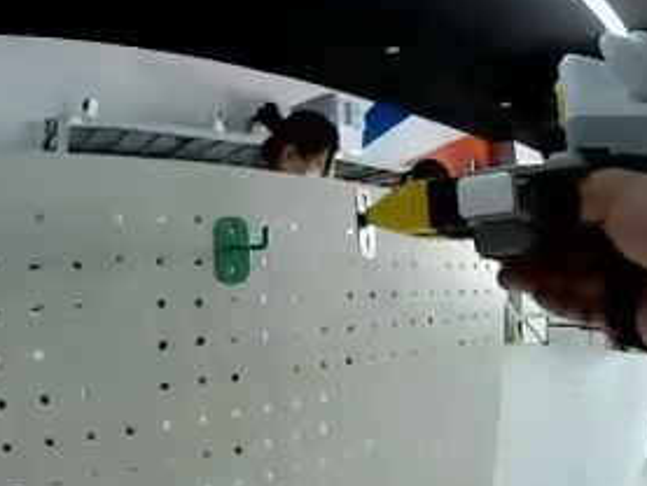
**How far is the point at (24, 132) located from the point at (398, 146)? I need it in metres.**
2.98m.

**How far does the point at (634, 445) lie from the point of view of this shot? I need it in metres.**
0.71m.

**Does the camera see the point at (120, 323) at a greater distance than the point at (234, 153)?**
No.

**Depth of the point at (24, 132) from the viewer? I need it in metres.**
2.36m.

**What's the z-distance of the point at (227, 155) from the camera? I need it in metres.**
2.96m.

**Under 6m from the camera, the point at (398, 146)?**
Yes.

**I'd like the distance from the camera to the point at (585, 31). I need it in metres.**
3.19m.

